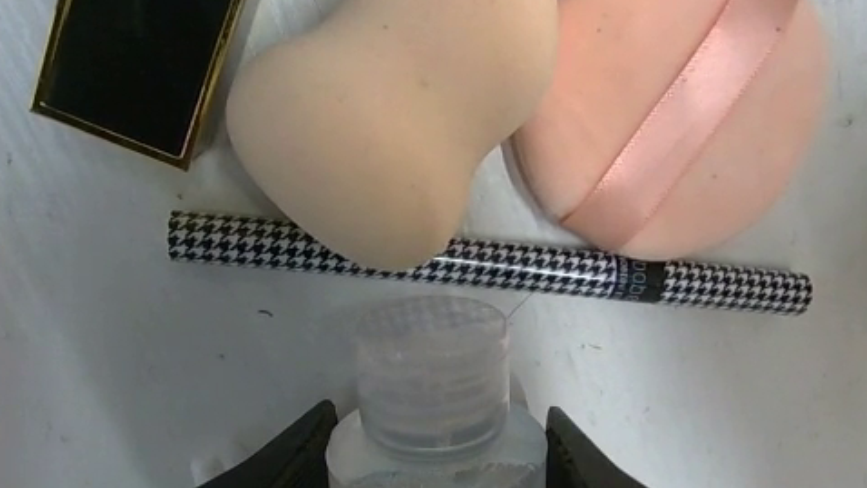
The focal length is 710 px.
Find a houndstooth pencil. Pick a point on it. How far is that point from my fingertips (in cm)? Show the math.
Where the fingertips would meet: pixel (440, 422), depth ≈ 14.9 cm
Houndstooth pencil: pixel (490, 265), depth ≈ 13.8 cm
Forward = object depth − fingertip depth = 13.8 − 14.9 = -1.1 cm
Right of the fingertips ≈ 1.0 cm
Down from the fingertips ≈ -3.1 cm
Total distance = √(forward² + right² + down²) = √((-1.1)² + 1.0² + (-3.1)²) = 3.4 cm
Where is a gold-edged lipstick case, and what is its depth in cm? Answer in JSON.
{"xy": [153, 13], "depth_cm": 9.9}
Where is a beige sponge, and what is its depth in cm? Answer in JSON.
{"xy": [381, 106], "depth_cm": 10.0}
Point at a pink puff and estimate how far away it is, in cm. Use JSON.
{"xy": [668, 80], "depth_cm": 12.7}
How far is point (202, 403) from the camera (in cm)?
14.3
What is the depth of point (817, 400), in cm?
17.2
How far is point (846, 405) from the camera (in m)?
0.17
